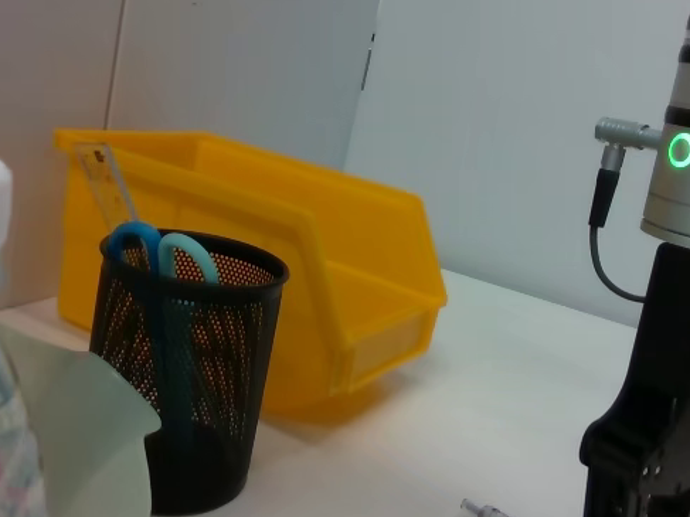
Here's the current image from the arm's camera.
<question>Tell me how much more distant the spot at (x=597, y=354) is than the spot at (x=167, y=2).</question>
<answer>11.7 centimeters</answer>
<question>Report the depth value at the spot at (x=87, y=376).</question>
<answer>35.9 centimeters</answer>
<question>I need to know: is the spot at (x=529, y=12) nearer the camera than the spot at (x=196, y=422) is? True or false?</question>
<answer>false</answer>
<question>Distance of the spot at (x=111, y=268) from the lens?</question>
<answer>35.9 centimeters</answer>
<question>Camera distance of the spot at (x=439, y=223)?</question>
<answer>91.8 centimeters</answer>
